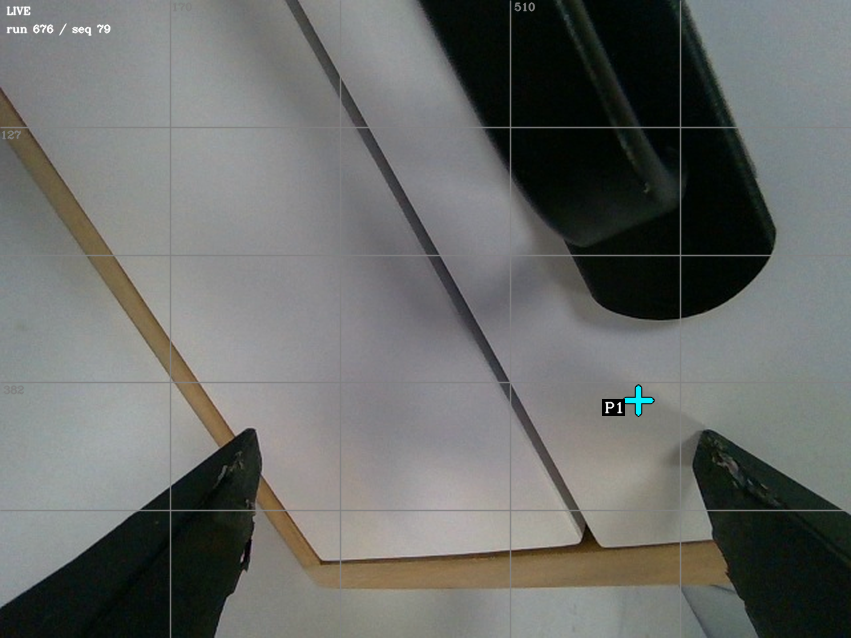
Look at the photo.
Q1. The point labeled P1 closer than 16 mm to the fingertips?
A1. no

